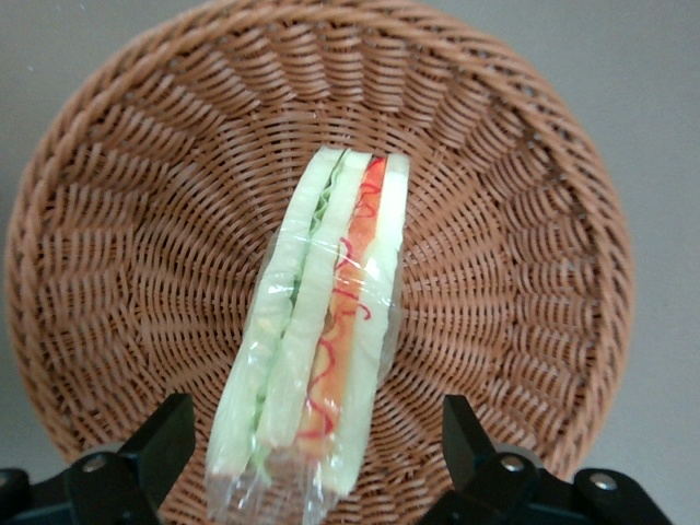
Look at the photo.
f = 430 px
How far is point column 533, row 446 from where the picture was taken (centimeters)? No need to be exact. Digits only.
22
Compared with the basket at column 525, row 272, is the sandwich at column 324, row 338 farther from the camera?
no
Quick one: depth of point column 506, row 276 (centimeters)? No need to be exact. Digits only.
24
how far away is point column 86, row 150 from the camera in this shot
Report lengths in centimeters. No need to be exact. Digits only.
19
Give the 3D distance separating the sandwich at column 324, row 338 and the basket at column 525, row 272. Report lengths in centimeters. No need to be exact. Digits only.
14
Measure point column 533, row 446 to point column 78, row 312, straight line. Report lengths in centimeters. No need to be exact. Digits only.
25
